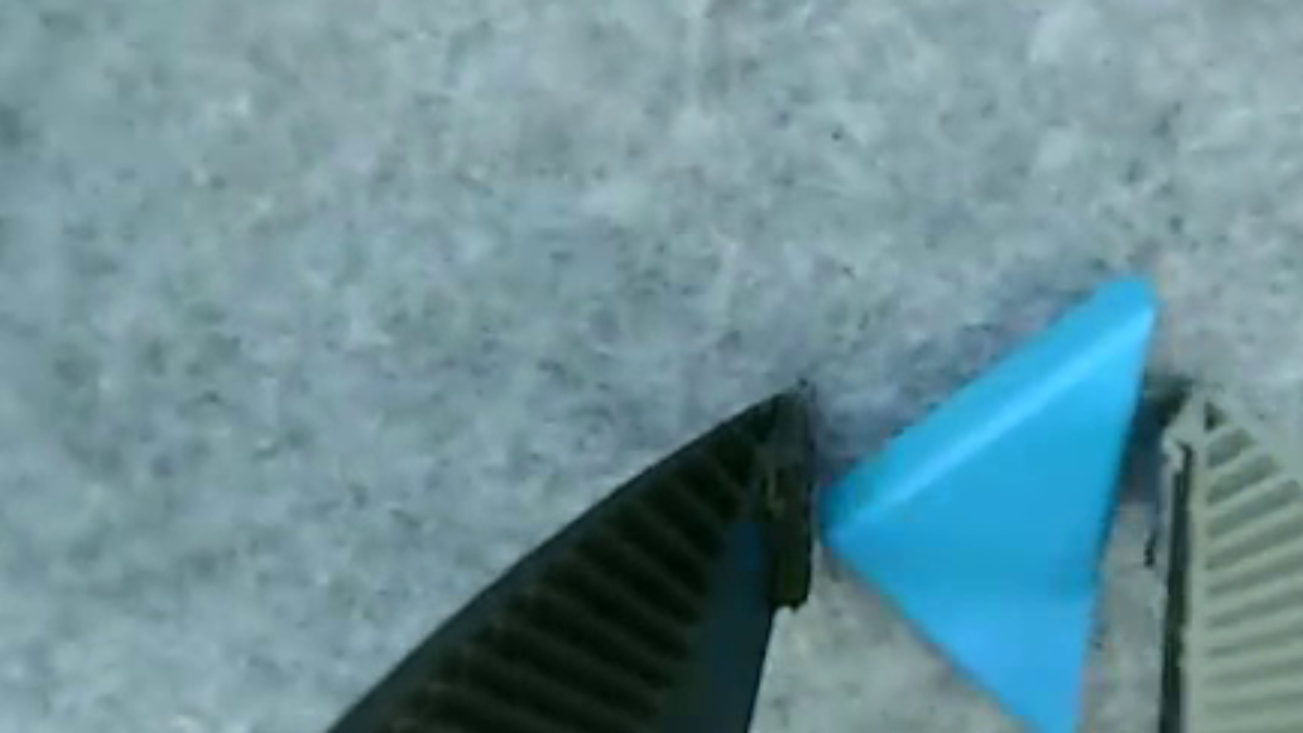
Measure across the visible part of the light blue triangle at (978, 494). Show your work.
Real span ≈ 2.2 cm
Endpoints: (854, 470), (1110, 520)
Apparent span = √((1110 - 854)² + (520 - 470)²) = 261 px
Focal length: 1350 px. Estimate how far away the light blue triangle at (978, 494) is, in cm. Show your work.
Distance from the camera = focal length · real span / apparent span = 1350 · 2.2 / 261 = 11.4 cm
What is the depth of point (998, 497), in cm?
11.3
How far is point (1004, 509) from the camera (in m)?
0.113
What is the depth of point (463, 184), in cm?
11.0
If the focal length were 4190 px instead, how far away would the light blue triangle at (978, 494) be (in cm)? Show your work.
Distance from the camera = focal length · real span / apparent span = 4190 · 2.2 / 261 = 35.3 cm
